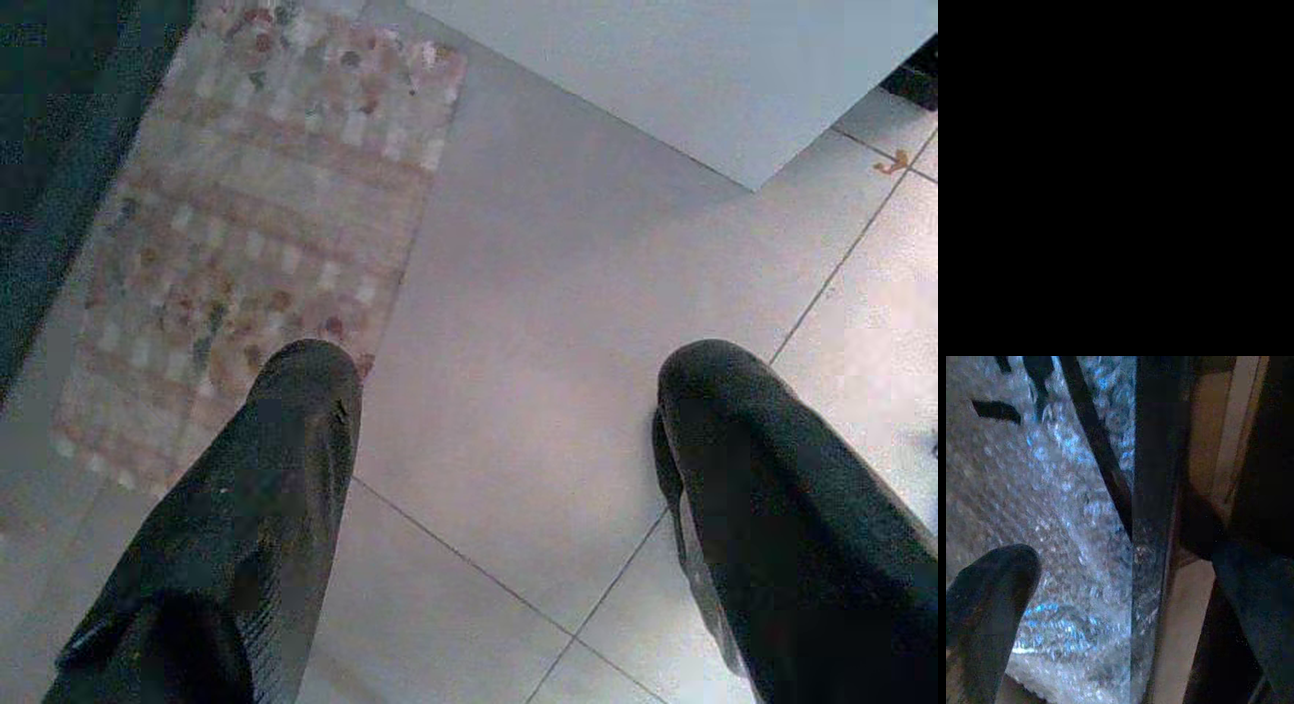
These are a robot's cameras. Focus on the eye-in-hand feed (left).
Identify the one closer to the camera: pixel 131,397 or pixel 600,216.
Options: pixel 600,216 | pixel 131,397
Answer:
pixel 600,216
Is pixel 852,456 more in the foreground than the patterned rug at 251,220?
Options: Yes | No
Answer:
Yes
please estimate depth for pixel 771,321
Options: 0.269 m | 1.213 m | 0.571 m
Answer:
0.571 m
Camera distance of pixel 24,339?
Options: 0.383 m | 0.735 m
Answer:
0.735 m
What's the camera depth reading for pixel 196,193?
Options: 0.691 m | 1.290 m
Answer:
0.691 m
